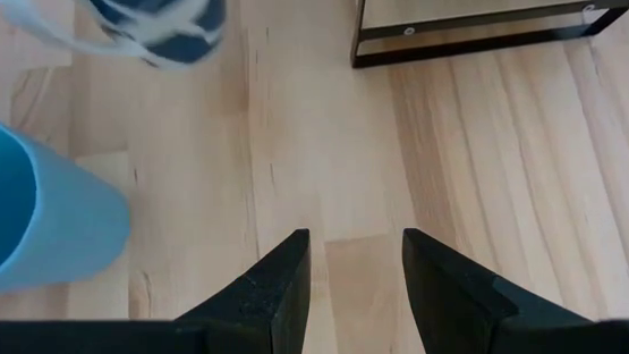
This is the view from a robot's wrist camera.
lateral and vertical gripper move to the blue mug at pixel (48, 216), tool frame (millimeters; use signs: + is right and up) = [-144, -21]
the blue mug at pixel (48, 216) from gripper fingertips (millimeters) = 158
